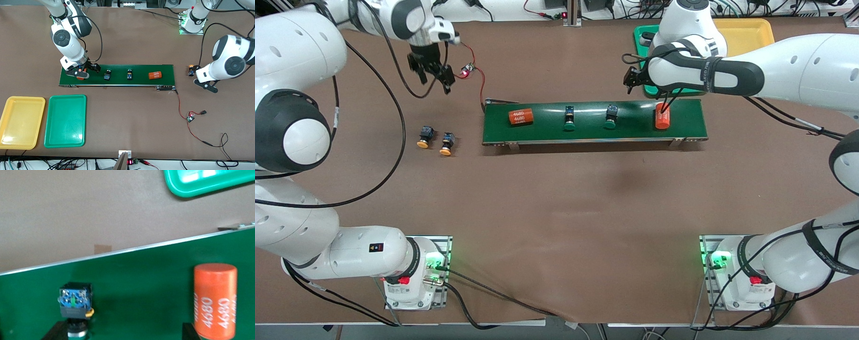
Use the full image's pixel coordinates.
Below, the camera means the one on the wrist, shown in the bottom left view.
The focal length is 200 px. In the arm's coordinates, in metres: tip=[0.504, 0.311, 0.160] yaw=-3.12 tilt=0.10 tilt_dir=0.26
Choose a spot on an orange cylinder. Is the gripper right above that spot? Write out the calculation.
Orange cylinder: at (215, 301)
Spot straight below the gripper: (137, 291)
Offset right in the image ≈ 0.090 m
Offset up in the image ≈ 0.002 m
Image right, in the arm's axes = (cos(yaw), sin(yaw)) = (cos(-3.12), sin(-3.12)) = (-1.000, -0.022)
Image up, in the arm's axes = (-sin(yaw), cos(yaw)) = (0.022, -1.000)
Move = offset right * image right + offset up * image up = 0.090 * (-1.000, -0.022) + 0.002 * (0.022, -1.000) = (-0.090, -0.004) m
Target = tip + move = (0.504, 0.311) + (-0.090, -0.004) = (0.414, 0.307) m
Length of the move = sqrt((-0.090)^2 + (-0.004)^2) = 0.090 m
Lined up (within 0.02 m)? 0.090 >= 0.02, so no
